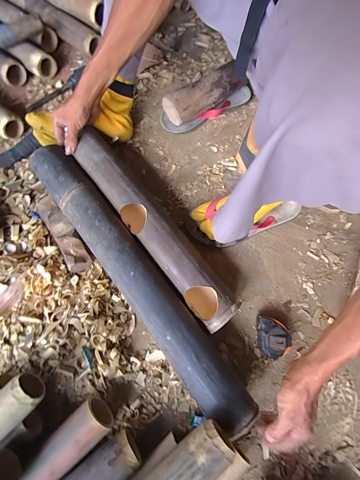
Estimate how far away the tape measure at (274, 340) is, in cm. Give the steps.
Opposite edges: (273, 318), (273, 360)
Real size ~ 8.0 cm
Size in the image = 360 - 318 = 42 px
Focal length ~ 260 px
Distance = focal length * real size / size in the image = 260 * 8.0 / 42 = 49.5 cm
